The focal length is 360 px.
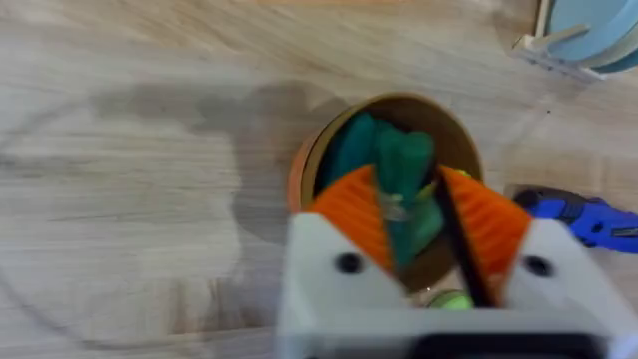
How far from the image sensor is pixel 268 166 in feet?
1.046

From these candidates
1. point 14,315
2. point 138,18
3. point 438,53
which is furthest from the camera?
point 438,53

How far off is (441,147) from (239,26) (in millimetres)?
200

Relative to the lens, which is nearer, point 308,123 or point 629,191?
point 308,123

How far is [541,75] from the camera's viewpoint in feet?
1.404

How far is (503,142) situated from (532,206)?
0.075 metres

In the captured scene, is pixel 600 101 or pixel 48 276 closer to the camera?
pixel 48 276

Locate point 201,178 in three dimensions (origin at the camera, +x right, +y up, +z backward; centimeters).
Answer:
(-9.7, 0.1, -30.0)

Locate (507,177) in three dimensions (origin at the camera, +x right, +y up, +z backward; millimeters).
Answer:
(209, 2, -405)

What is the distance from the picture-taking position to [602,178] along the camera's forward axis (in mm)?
453

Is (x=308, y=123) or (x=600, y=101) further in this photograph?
(x=600, y=101)

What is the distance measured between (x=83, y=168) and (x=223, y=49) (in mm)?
146

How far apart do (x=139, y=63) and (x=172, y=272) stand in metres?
0.169

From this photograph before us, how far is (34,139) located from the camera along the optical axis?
0.868 feet

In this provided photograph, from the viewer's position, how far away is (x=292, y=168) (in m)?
0.318

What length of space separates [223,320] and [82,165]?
6.44 inches

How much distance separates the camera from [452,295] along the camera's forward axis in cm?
36.7

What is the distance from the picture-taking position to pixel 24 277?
25.7 centimetres

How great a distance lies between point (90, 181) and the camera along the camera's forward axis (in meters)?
0.275

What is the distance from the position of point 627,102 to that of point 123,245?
1.978 ft

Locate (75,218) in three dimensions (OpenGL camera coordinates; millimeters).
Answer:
(-182, -29, -270)

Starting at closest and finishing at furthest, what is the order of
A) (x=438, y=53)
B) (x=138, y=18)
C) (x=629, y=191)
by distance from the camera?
(x=138, y=18)
(x=438, y=53)
(x=629, y=191)

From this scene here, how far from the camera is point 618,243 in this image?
425 millimetres
